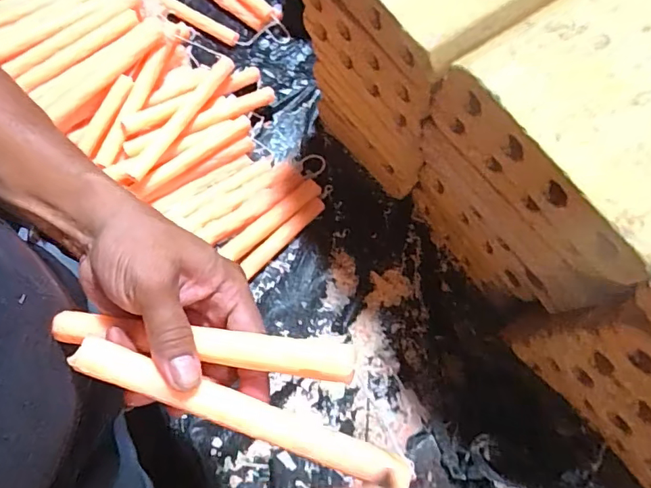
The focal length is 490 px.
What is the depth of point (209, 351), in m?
0.277
